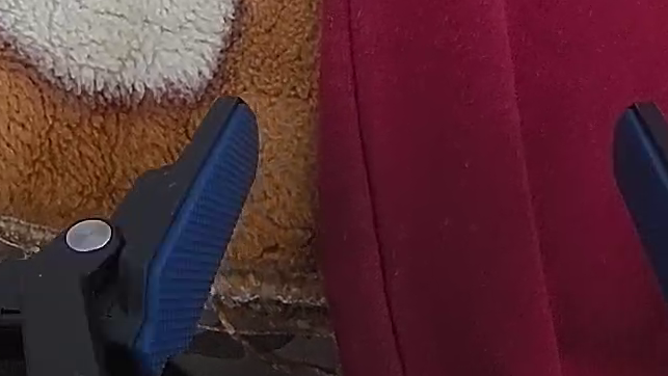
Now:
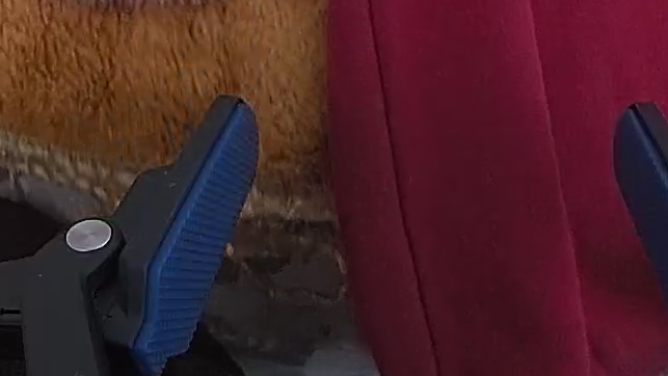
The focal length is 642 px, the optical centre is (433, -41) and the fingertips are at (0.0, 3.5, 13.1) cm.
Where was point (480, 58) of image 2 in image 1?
[465, 151]
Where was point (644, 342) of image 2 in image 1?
out of view
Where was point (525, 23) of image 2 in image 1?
[512, 112]
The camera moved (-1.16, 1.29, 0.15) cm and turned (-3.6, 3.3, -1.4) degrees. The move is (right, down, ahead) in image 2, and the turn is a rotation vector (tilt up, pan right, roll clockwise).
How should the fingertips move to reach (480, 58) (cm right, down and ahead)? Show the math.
Same point in image 1: (465, 151)
Lens distortion: small
With the camera's turn undone = (465, 151) rotated by (3.6, -3.3, 1.4) degrees = (424, 108)
Parallax in x = 424 - 480 = -56 px
Pixels from centre = 424 - 433 = -9 px
Depth = (focal length · move right - pixels from centre · move ahead) / parallax = (642 · (-1.16) - (-9) · 0.15) / (-56) = (-744.72 - (-1.35)) / (-56) = -743.37 / (-56) = 13.3 cm
Right of the camera = (x - centre x) · depth / focal length = (480 - 433) · 13.3 / 642 = 1.0 cm
Down from the camera = (y - centre y) · depth / focal length = (58 - (-41)) · 13.3 / 642 = 2.1 cm
From the fingertips = (right, down, depth) - fingertips = (1.0, 2.1, 13.3) - (0.0, 3.5, 13.1) = (1.0, -1.4, 0.2) cm
Would the fingertips close on that exact spot? maybe
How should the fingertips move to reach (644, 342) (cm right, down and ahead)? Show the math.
Same point in image 1: out of view, so can't triangulate
Depth ≈ 14.2 cm
Right of the camera ≈ 5.6 cm
Down from the camera ≈ 10.2 cm
From the fingertips = (right, down, depth) - fingertips = (5.6, 10.2, 14.2) - (0.0, 3.5, 13.1) = (5.6, 6.7, 1.1) cm
Would the fingertips close on that exact spot? no
